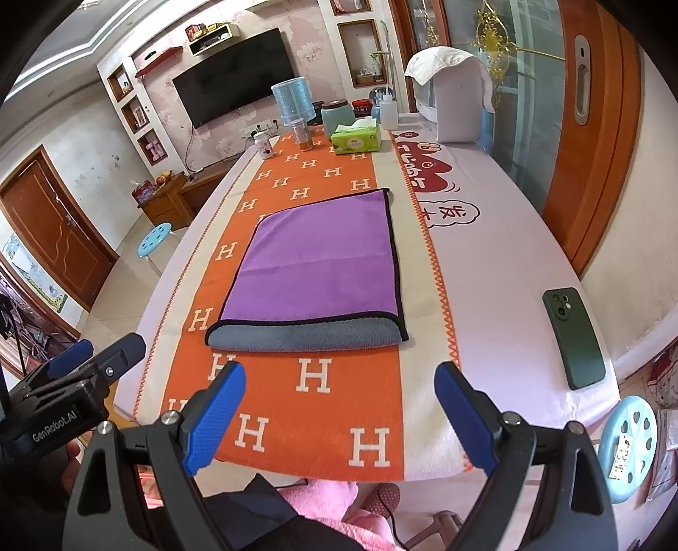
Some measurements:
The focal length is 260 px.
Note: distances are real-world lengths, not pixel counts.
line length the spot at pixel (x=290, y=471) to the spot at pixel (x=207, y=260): 46.0 cm.
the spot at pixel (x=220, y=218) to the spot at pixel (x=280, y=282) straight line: 35.5 cm.
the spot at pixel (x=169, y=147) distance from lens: 196.8 cm.
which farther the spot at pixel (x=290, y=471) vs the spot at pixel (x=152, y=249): The spot at pixel (x=152, y=249).
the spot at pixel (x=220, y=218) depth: 62.8 cm.
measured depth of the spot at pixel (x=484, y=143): 59.6 cm.
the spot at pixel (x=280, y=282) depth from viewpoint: 42.0 cm.
